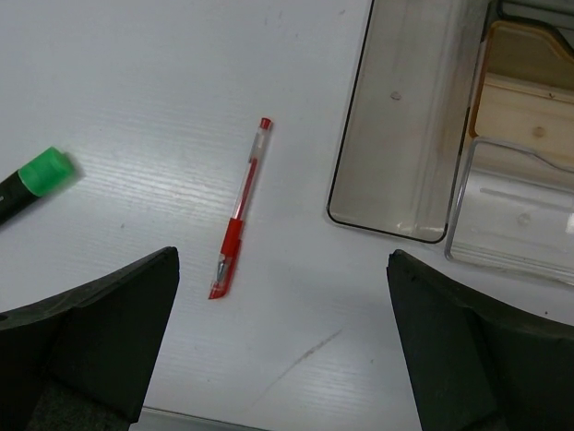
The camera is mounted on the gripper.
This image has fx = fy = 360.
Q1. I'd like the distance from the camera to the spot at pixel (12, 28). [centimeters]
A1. 30.5 cm.

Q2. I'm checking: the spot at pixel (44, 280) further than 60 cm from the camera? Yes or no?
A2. No.

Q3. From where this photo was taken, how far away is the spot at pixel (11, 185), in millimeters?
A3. 284 mm.

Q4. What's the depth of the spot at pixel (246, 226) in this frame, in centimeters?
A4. 29.2 cm.

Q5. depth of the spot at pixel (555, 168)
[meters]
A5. 0.283 m.

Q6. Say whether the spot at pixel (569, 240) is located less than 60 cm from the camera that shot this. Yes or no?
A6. Yes.

